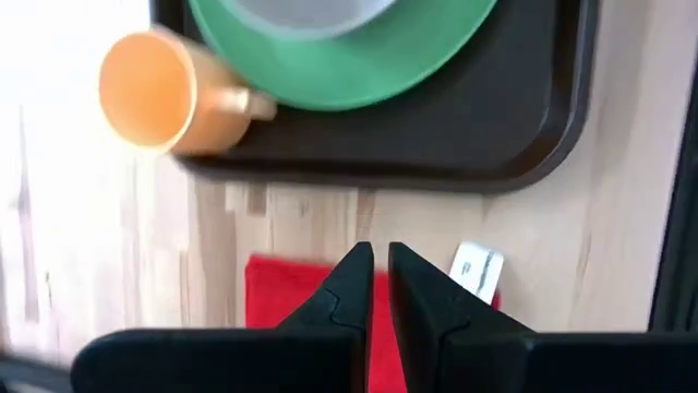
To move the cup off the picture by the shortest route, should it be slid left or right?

left

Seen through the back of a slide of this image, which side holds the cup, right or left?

right

